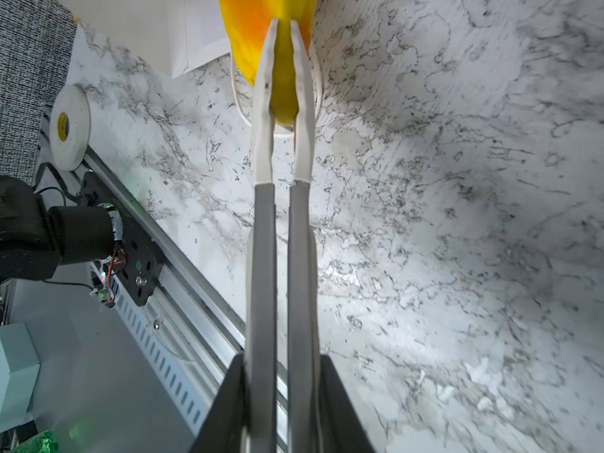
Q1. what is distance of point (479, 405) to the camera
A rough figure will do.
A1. About 166mm

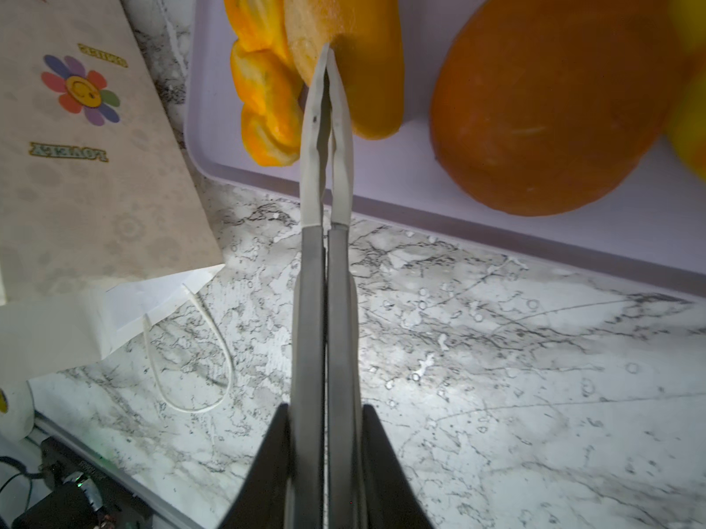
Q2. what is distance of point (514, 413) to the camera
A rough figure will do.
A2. About 190mm

